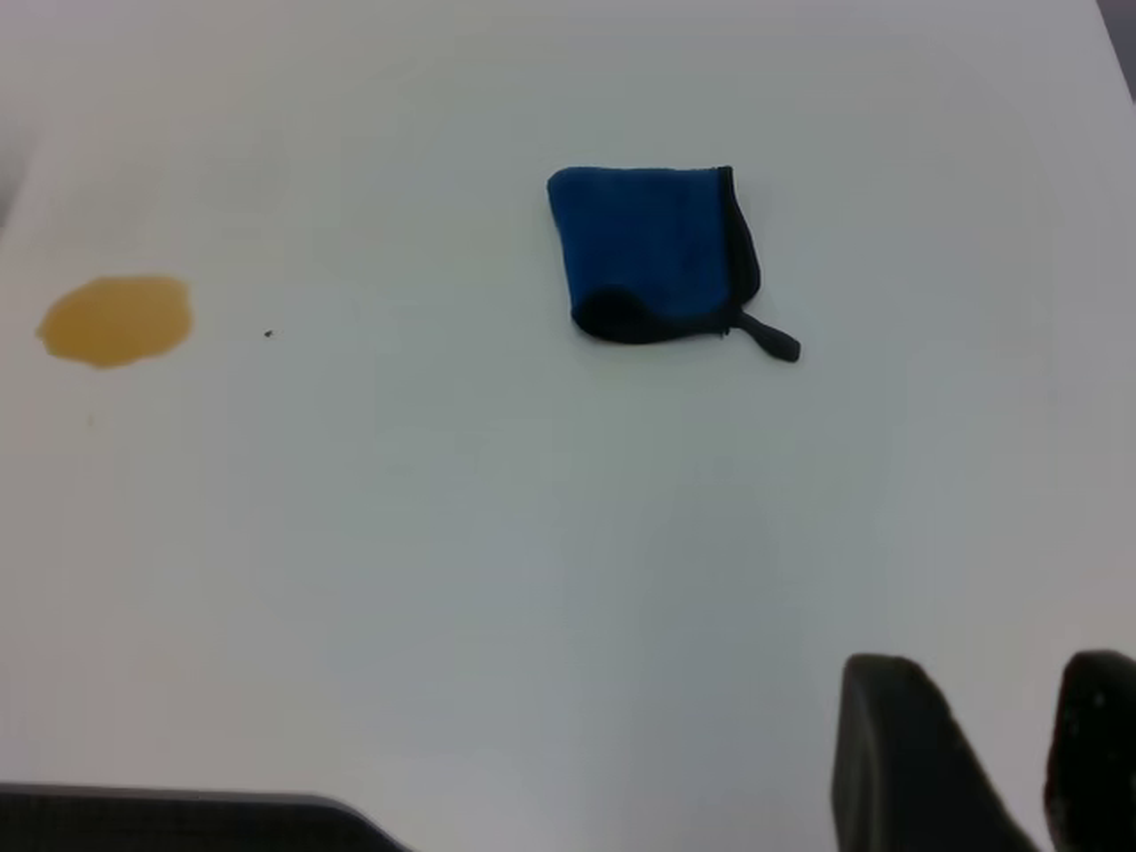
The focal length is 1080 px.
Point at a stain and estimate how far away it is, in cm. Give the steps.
Location: (116, 320)
Edge pixels: (39, 326), (190, 318)
Size in the image = sqrt((190 - 39)^2 + (326 - 318)^2) = 151 px
Real size: about 8.1 cm
Depth = focal length * real size / size in the image = 1080 * 8.1 / 151 = 57.9 cm
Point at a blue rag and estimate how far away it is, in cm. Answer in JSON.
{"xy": [661, 258], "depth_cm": 60.3}
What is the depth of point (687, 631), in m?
0.50
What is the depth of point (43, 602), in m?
0.51
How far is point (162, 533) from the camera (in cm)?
53.0
